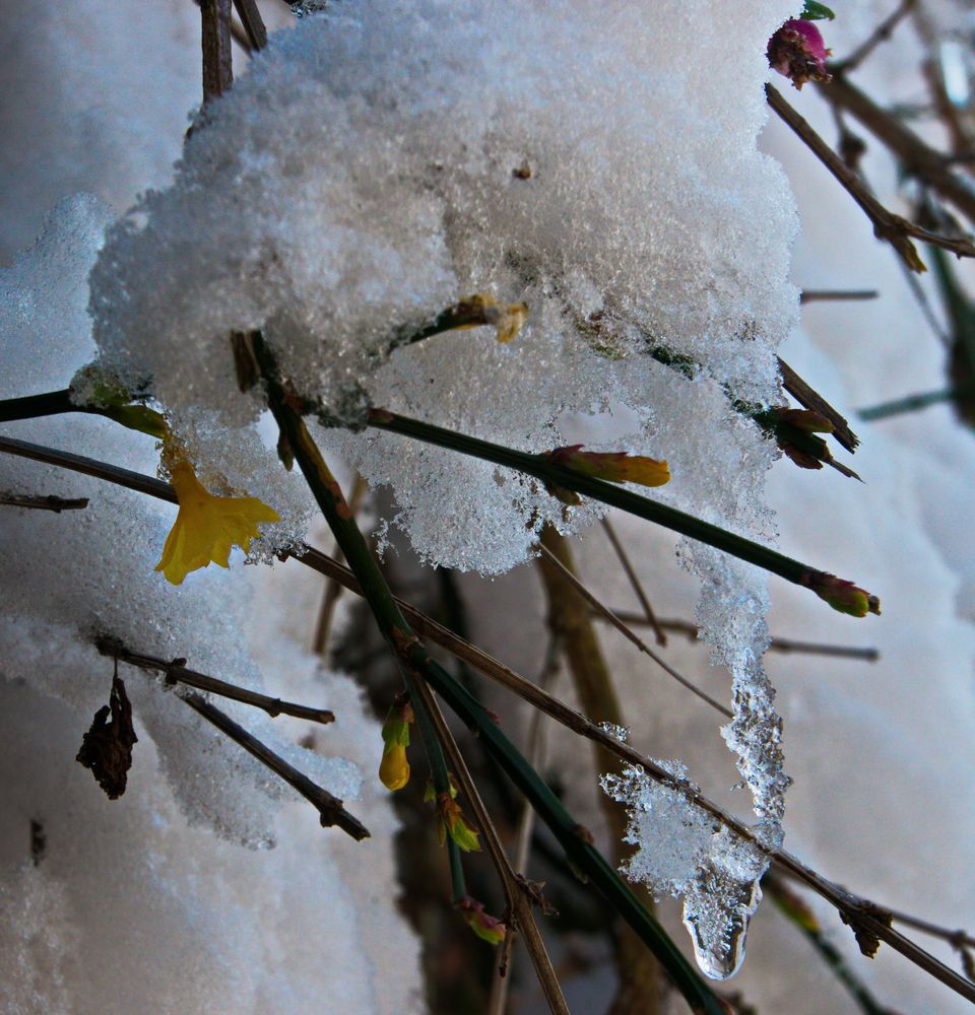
Input: does the red-tipped bud seen at [612, 465] sit closer to the lens than the withered leaf seen at [110, 742] does
Output: Yes.
Input: How far into the scene is the yellow flower seen at [207, 526], counting from the camera? Measure in metres. A rough figure will do.
Output: 0.27
Input: Which of these two is further from the camera: the green stem seen at [372, 580], the spot at pixel [797, 61]?
Output: spot at pixel [797, 61]
Input: Can you tell how far the spot at pixel [132, 861] is from the camera? Measure in metres. A rough figure will do.
Output: 0.34
Input: what depth is the thin stick seen at [604, 494] at
Measure in metres. A rough figure will do.
Output: 0.24
Input: the depth at the spot at pixel [40, 278]? Measure in metres. A rough figure will do.
Output: 0.32
Input: How far is the spot at pixel [351, 444] from where the picture was taken? Measure in metres. A rough figure will do.
Output: 0.28
